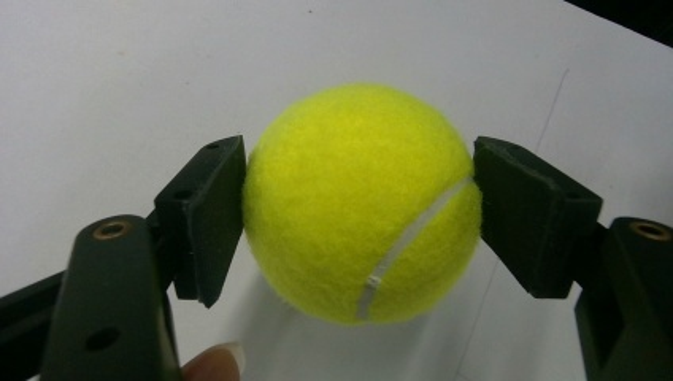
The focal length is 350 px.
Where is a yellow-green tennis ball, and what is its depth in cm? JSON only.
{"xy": [362, 196], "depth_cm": 6.3}
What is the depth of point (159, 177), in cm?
15.3
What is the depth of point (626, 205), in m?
0.178
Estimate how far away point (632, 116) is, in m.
0.202
